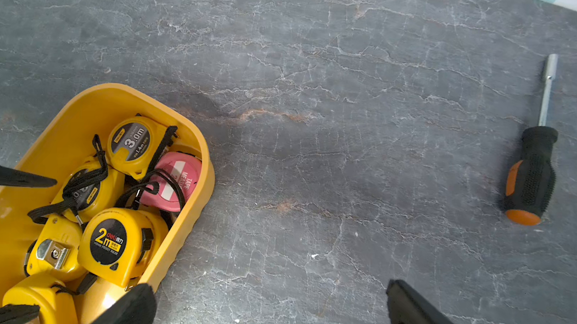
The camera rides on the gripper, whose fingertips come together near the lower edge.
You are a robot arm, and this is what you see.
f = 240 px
Right now, the pink tape measure is 19 cm from the gripper tips.
